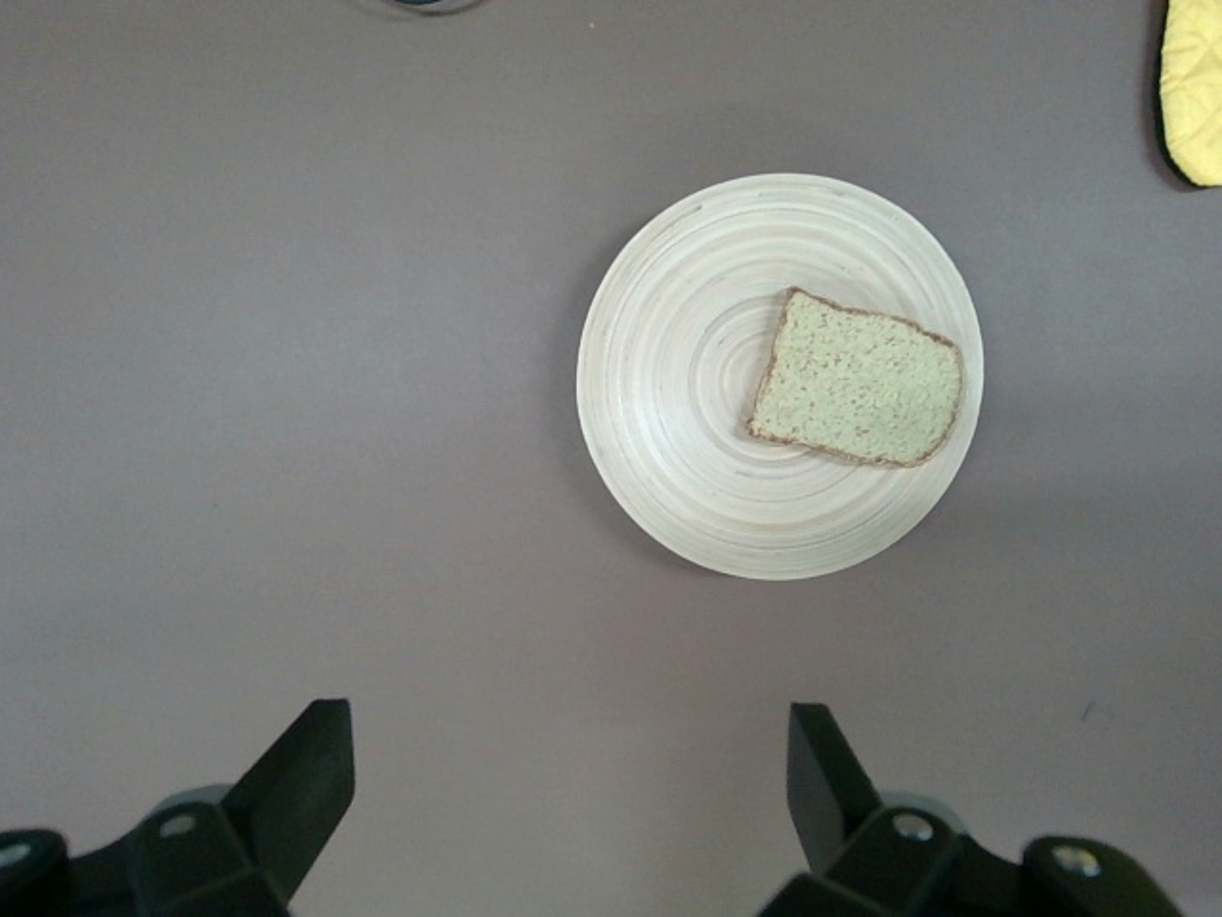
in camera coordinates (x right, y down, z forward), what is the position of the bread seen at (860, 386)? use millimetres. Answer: 183, -60, 557
